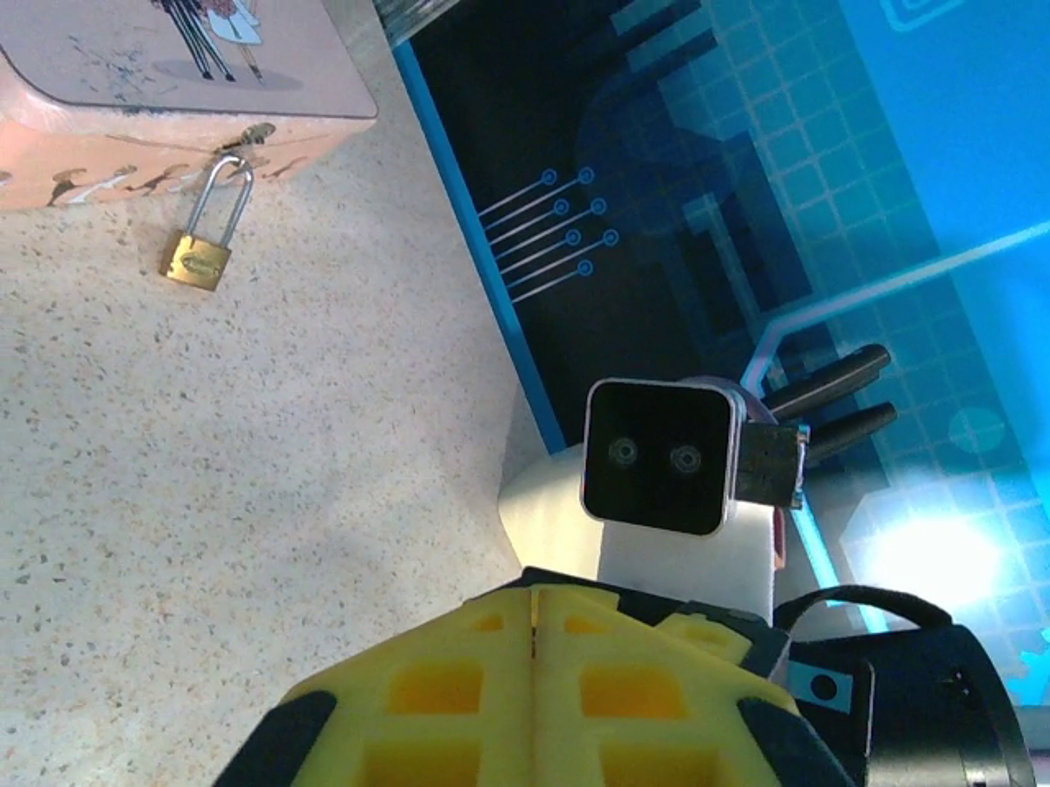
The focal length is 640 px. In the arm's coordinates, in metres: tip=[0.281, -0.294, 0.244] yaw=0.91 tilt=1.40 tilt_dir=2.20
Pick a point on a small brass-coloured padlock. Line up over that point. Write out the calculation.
Small brass-coloured padlock: pixel (197, 256)
Going straight down, the gripper lands: left of the image
Gap right in the image ~ -0.009 m (measured parallel to the ground, though from here the point appears right of the landing spot)
Gap up in the image ~ 0.243 m
Image right, in the arm's axes = (cos(yaw), sin(yaw)) = (cos(0.91), sin(0.91)) = (0.614, 0.790)
Image up, in the arm's axes = (-sin(yaw), cos(yaw)) = (-0.790, 0.614)
Move = gap right * image right + gap up * image up = -0.009 * (0.614, 0.790) + 0.243 * (-0.790, 0.614) = (-0.197, 0.142) m
Target = tip + move = (0.281, -0.294) + (-0.197, 0.142) = (0.084, -0.152) m
Length of the move = sqrt((-0.197)**2 + 0.142**2) = 0.243 m
Lined up to begin with (within 0.02 m)? 0.243 >= 0.02, so no
